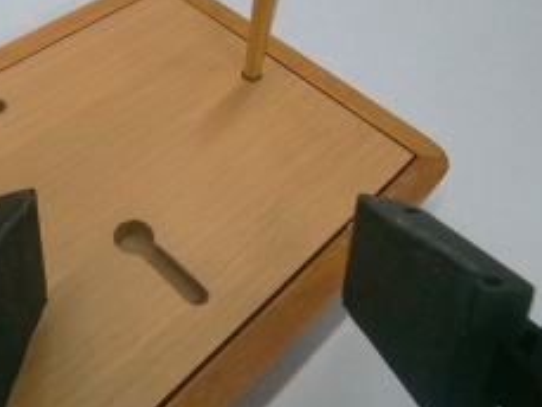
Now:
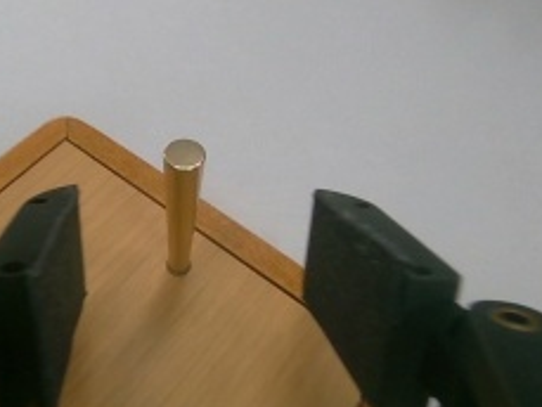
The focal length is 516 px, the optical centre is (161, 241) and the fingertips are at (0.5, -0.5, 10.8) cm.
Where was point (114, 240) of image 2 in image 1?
[196, 56]
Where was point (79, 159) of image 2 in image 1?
[173, 1]
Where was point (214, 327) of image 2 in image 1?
[276, 115]
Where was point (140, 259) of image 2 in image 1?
[220, 67]
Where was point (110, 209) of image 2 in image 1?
[197, 35]
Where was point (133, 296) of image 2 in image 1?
[214, 90]
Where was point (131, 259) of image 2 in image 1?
[212, 66]
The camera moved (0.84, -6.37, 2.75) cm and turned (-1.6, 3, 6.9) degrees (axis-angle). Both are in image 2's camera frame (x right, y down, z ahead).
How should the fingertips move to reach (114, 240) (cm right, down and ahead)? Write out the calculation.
Same point in image 1: (196, 56)
Lens distortion: small
With the camera's turn undone = (196, 56) rotated by (1.6, -3, -6.9) degrees = (146, 39)
Parallax in y = 39 - 240 = -201 px
Pixels from centre = 39 - 241 = -202 px
Depth = (focal length · move down - pixels from centre · move ahead) / parallax = (516 · (-6.37) - (-202) · 2.75) / (-201) = (-3286.92 - (-555.5)) / (-201) = -2731.42 / (-201) = 13.6 cm
Right of the camera = (x - centre x) · depth / focal length = (114 - 161) · 13.6 / 516 = -1.2 cm
Down from the camera = (y - centre y) · depth / focal length = (240 - 241) · 13.6 / 516 = 0.0 cm
From the fingertips = (right, down, depth) - fingertips = (-1.2, 0.0, 13.6) - (0.5, -0.5, 10.8) = (-1.7, 0.5, 2.8) cm
Between the fingers? no
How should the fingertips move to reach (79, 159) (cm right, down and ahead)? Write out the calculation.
Same point in image 1: (173, 1)
Lens distortion: small
With the camera's turn undone = (173, 1) rotated by (1.6, -3, -6.9) degrees = (116, -15)
Parallax in y = -15 - 159 = -174 px
Pixels from centre = -15 - 241 = -256 px
Depth = (focal length · move down - pixels from centre · move ahead) / parallax = (516 · (-6.37) - (-256) · 2.75) / (-174) = (-3286.92 - (-704)) / (-174) = -2582.92 / (-174) = 14.8 cm
Right of the camera = (x - centre x) · depth / focal length = (79 - 161) · 14.8 / 516 = -2.4 cm
Down from the camera = (y - centre y) · depth / focal length = (159 - 241) · 14.8 / 516 = -2.4 cm
From the fingertips = (right, down, depth) - fingertips = (-2.4, -2.4, 14.8) - (0.5, -0.5, 10.8) = (-2.9, -1.9, 4.0) cm
Between the fingers? no
